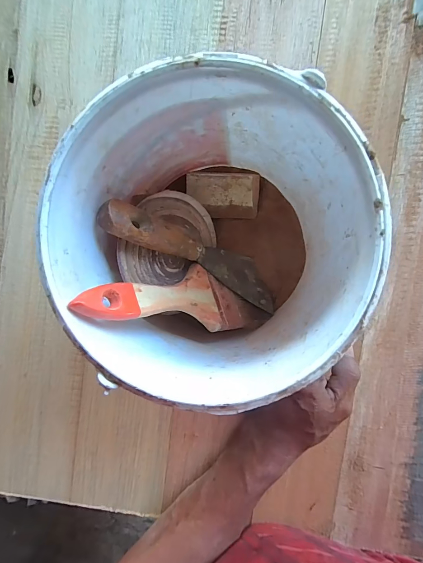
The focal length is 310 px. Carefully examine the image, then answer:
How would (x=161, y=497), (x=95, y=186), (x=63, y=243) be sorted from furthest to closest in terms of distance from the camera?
(x=161, y=497) → (x=95, y=186) → (x=63, y=243)

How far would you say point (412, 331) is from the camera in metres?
0.34

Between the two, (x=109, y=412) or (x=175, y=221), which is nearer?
(x=175, y=221)

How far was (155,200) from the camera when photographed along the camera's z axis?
25.4cm

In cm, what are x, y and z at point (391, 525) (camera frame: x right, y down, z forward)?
(20.5, 27.7, 35.3)

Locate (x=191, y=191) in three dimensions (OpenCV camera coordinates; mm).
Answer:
(-19, -88, 302)

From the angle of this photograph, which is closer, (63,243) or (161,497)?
(63,243)

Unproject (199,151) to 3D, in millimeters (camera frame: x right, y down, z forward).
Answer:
(-10, -114, 271)

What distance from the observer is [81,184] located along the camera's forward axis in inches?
7.47

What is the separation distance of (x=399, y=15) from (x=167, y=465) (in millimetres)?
548

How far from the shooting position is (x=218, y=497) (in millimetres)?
298

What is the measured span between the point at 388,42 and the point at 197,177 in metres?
0.24

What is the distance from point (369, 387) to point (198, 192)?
0.28 m

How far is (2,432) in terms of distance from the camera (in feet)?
1.23

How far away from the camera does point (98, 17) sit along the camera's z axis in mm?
344

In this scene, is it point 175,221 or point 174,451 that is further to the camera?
point 174,451

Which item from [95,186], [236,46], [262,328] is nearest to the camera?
[95,186]

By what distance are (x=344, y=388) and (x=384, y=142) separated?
0.26 metres

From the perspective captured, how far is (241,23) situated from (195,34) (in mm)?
50

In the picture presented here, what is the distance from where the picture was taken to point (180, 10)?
0.34 m

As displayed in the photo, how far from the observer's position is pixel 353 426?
34.8 cm

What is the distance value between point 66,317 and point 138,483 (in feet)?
1.00

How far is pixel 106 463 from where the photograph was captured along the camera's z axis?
37.3cm
